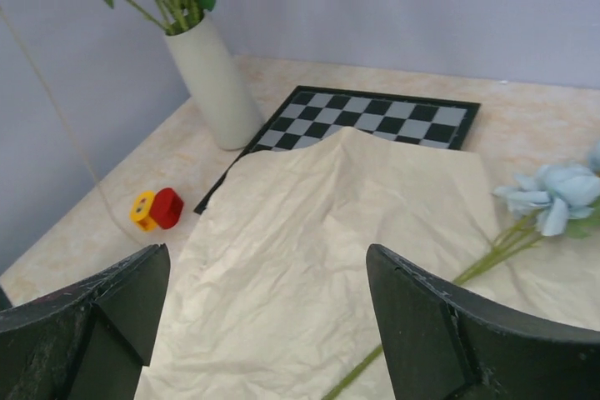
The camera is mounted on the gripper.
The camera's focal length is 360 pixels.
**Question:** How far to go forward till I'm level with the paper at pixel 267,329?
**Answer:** 7.2 cm.

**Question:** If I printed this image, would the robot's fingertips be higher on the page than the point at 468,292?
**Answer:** Yes.

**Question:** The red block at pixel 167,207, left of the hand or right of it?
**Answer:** Left.

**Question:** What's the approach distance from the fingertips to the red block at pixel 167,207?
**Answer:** 27.9 cm.

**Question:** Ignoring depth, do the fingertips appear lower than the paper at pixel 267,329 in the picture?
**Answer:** No.

